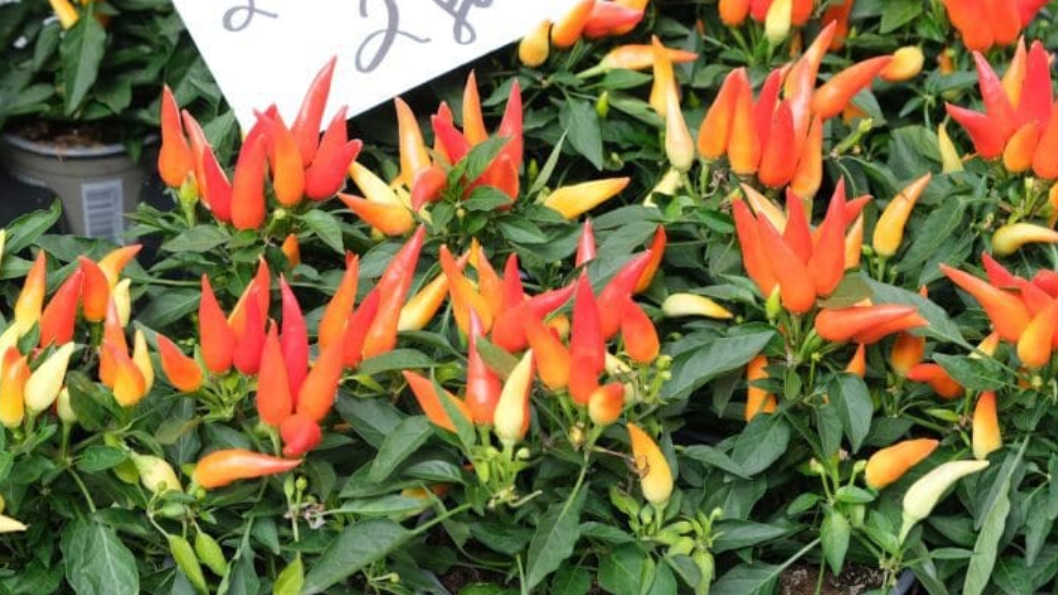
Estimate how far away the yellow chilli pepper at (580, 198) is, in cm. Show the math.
Edges: (543, 203), (629, 183)
Physical span ≈ 5.9 cm
Span in pixels = sqrt((629 - 543)^2 + (203 - 183)^2) = 88 px
Focal length ≈ 1530 px
Depth = focal length * physical span / span in pixels = 1530 * 5.9 / 88 = 102.6 cm
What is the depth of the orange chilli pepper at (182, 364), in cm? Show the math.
Edges: (154, 338), (204, 378)
Physical span ≈ 3.5 cm
Span in pixels = sqrt((204 - 154)^2 + (378 - 338)^2) = 64 px
Depth = focal length * physical span / span in pixels = 1530 * 3.5 / 64 = 83.7 cm
